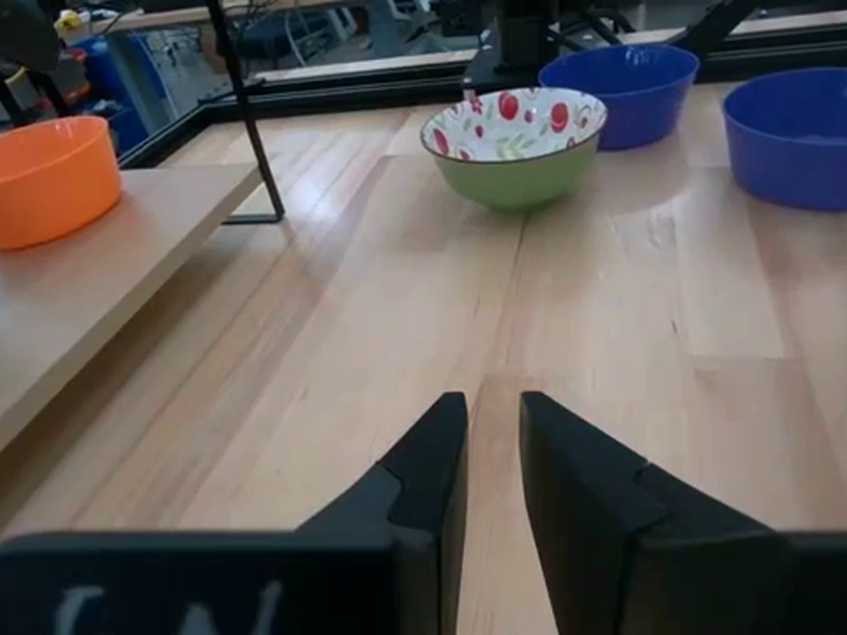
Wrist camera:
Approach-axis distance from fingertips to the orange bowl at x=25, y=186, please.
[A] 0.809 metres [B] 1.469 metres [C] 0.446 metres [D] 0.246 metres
[D] 0.246 metres
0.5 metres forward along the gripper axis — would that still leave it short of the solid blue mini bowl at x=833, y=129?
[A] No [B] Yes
[A] No
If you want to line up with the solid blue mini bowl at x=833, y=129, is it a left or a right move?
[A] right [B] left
[A] right
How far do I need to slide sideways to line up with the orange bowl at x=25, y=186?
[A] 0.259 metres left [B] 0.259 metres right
[A] 0.259 metres left
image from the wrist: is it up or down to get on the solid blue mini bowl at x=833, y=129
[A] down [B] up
[B] up
